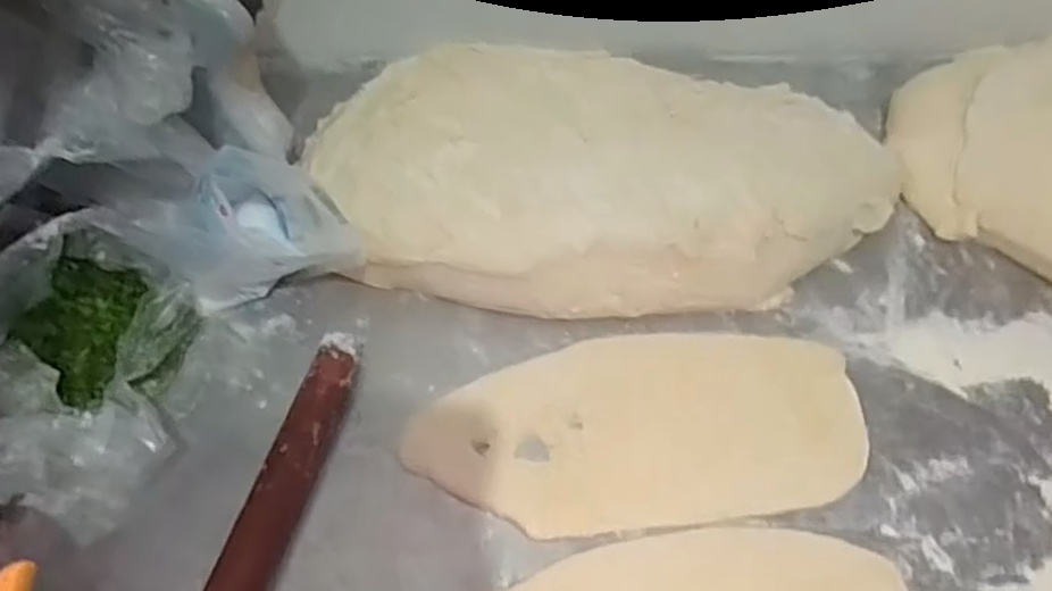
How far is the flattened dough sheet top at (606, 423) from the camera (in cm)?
50.6
